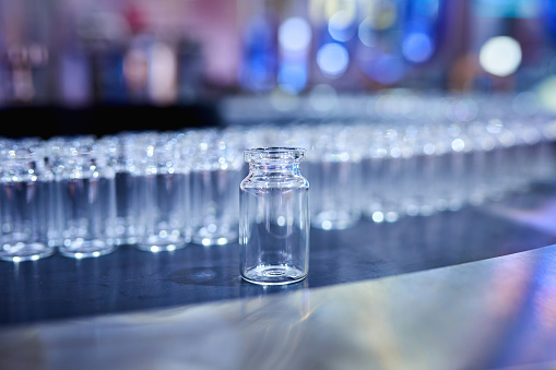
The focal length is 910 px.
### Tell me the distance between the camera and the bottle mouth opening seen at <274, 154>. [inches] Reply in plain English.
The bottle mouth opening seen at <274, 154> sits about 11.7 inches away.

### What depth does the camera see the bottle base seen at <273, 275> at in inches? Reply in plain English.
I'd say 11.9 inches.

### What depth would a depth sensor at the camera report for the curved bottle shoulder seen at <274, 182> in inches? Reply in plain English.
That's 12.1 inches.

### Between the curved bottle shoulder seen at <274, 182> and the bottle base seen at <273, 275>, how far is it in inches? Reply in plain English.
Just about 1.2 inches.

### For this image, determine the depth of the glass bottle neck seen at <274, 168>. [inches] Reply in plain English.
I'd estimate 12.0 inches.

